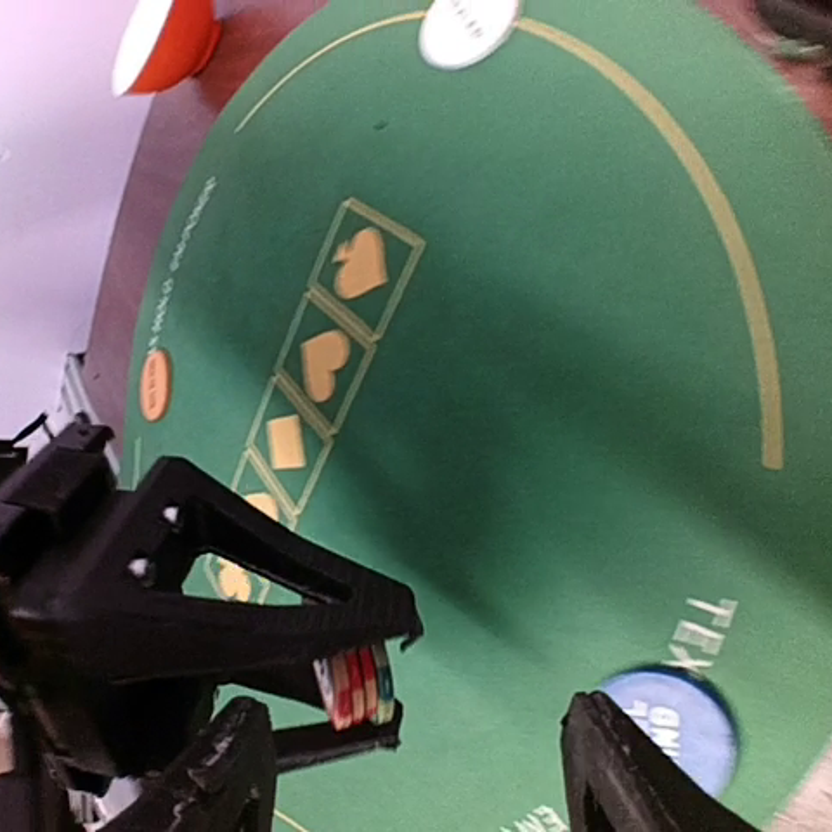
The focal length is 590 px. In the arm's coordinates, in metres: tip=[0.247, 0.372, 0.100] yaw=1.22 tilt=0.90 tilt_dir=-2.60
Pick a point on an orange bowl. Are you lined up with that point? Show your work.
Orange bowl: at (170, 35)
Spot straight below the gripper: (628, 622)
Offset right in the picture ~ -0.266 m
Offset up in the picture ~ 0.354 m
Picture right, in the arm's axes = (cos(yaw), sin(yaw)) = (cos(1.22), sin(1.22)) = (0.344, 0.939)
Picture up, in the arm's axes = (-sin(yaw), cos(yaw)) = (-0.939, 0.344)
Move = offset right * picture right + offset up * picture up = -0.266 * (0.344, 0.939) + 0.354 * (-0.939, 0.344) = (-0.424, -0.128) m
Target = tip + move = (0.247, 0.372) + (-0.424, -0.128) = (-0.177, 0.244) m
Length of the move = sqrt((-0.424)**2 + (-0.128)**2) = 0.443 m
Lined up (within 0.02 m)? 0.443 >= 0.02, so no
